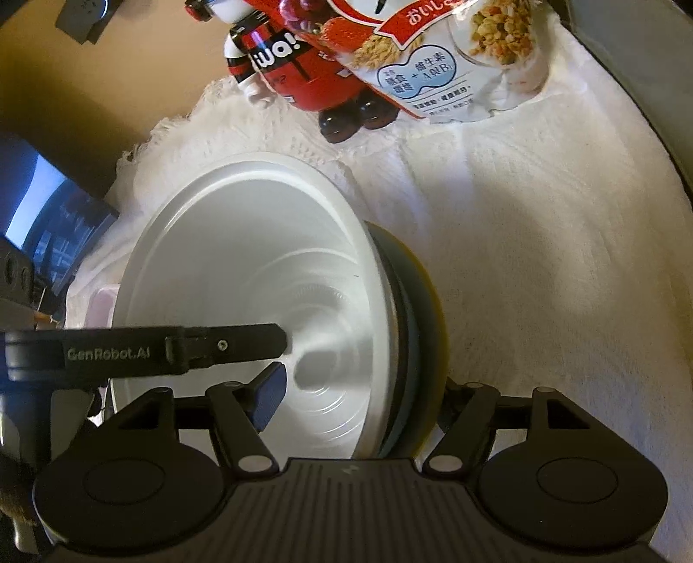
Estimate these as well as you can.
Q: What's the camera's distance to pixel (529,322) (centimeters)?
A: approximately 15 centimeters
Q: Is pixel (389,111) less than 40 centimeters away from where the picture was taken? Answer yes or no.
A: yes
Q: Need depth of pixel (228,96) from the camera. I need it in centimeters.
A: approximately 34 centimeters
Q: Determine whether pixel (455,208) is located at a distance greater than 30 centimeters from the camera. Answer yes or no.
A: no
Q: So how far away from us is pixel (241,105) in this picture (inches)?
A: approximately 13 inches
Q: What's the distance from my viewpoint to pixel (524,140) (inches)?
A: approximately 7 inches
